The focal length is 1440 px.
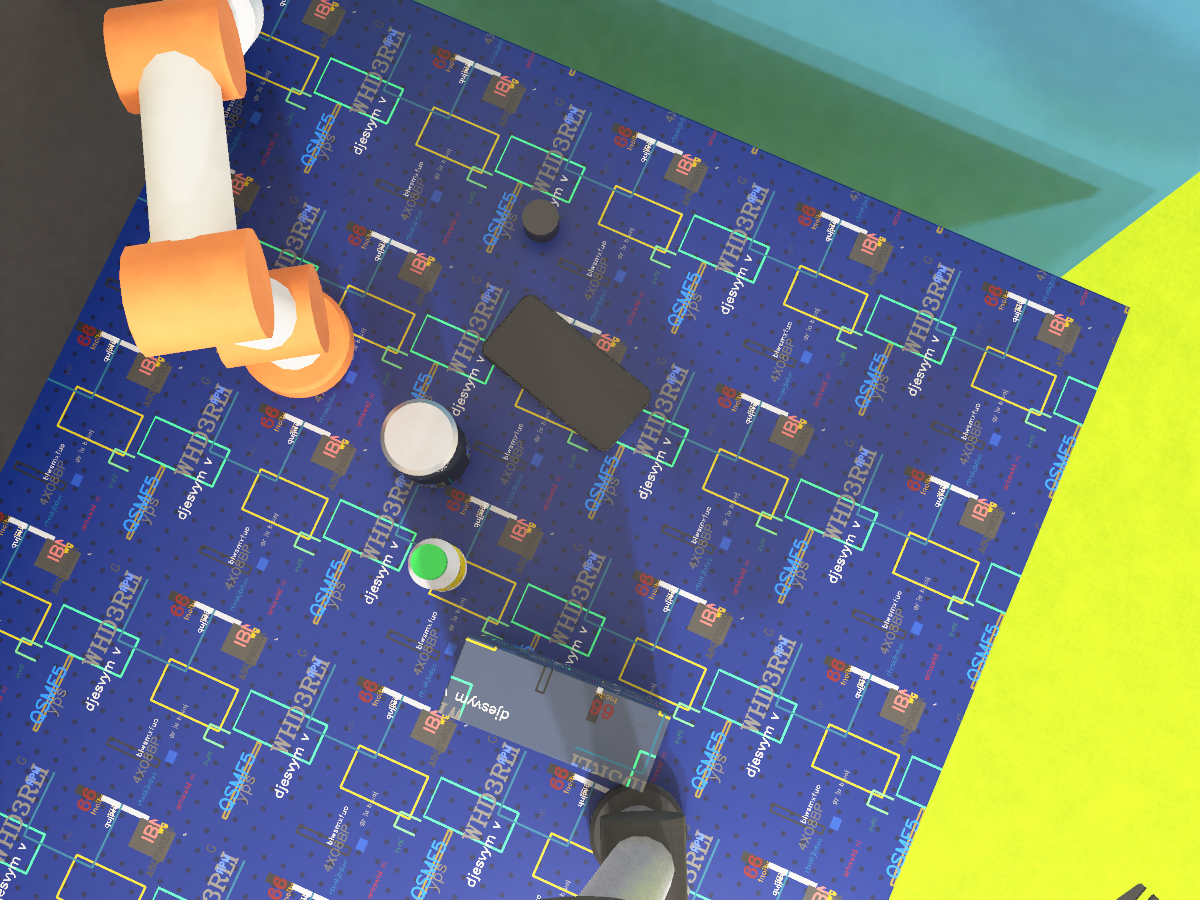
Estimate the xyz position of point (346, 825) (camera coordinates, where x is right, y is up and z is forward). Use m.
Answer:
(-0.229, -0.339, 1.297)

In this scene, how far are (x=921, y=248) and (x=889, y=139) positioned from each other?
28.8cm

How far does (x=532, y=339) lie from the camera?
1.343 metres

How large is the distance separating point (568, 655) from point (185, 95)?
0.590 m

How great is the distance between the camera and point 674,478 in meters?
1.335

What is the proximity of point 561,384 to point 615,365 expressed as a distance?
0.053 meters

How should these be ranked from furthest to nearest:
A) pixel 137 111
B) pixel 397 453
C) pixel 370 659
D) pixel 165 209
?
pixel 370 659 > pixel 397 453 > pixel 137 111 > pixel 165 209

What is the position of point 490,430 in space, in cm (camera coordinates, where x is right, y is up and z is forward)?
(-10.2, 1.8, 134.1)

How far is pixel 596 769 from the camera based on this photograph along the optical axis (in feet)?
3.603

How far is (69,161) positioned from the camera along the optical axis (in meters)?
1.212

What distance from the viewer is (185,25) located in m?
1.047

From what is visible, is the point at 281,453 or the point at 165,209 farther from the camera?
the point at 281,453

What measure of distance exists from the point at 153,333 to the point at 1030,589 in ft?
5.299

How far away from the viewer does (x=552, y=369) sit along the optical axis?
1.340m

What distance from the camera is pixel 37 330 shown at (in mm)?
1286

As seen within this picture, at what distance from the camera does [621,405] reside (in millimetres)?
1336
